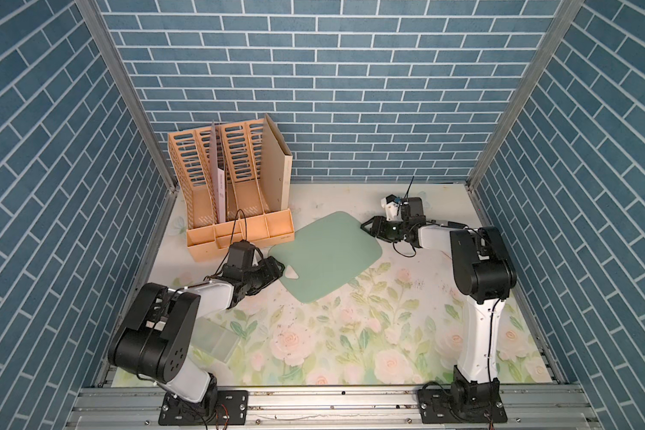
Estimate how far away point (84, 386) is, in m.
0.788
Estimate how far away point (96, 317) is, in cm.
83.7
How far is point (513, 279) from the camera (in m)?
0.593
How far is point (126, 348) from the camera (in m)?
0.453
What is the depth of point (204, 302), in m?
0.574
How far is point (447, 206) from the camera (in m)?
1.176
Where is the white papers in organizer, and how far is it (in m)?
(218, 179), 0.872 m
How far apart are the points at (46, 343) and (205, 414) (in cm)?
37.2
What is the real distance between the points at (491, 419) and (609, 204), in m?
0.557
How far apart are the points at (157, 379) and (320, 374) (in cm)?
46.3
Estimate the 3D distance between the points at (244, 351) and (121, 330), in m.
0.433
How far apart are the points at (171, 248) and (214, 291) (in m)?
0.526
